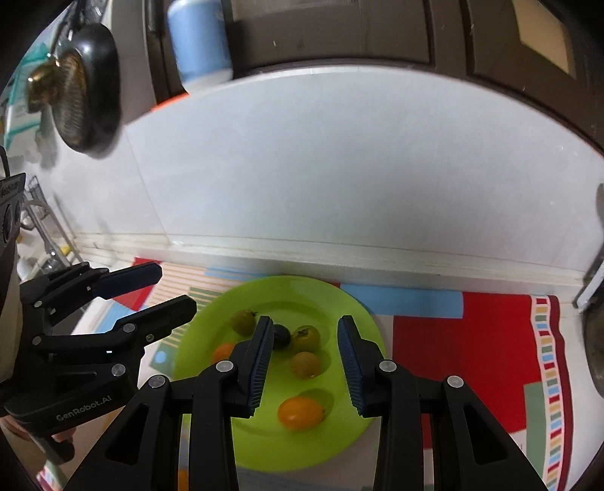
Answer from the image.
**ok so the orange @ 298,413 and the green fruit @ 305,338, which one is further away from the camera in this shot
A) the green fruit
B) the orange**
A)

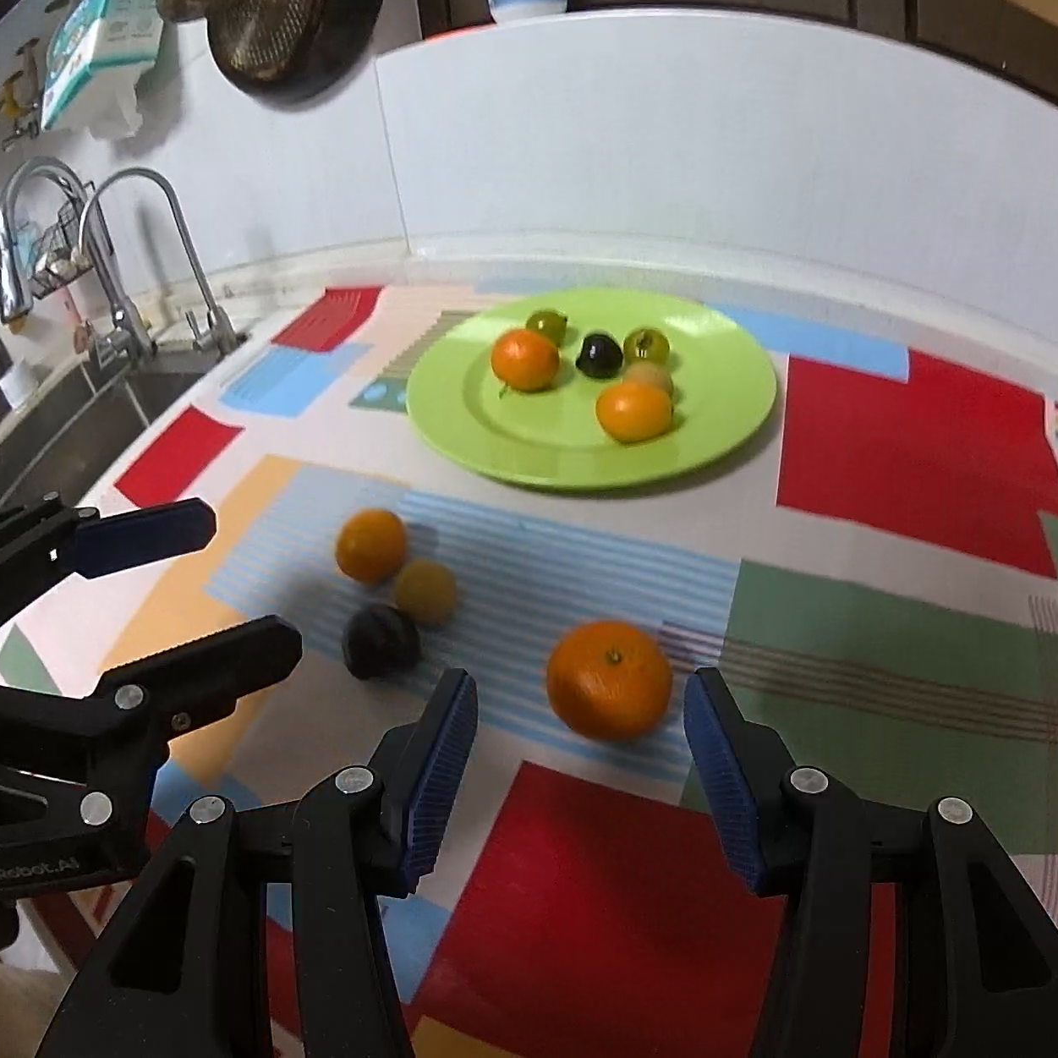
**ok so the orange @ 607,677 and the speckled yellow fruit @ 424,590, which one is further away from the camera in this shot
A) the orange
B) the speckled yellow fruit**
B)

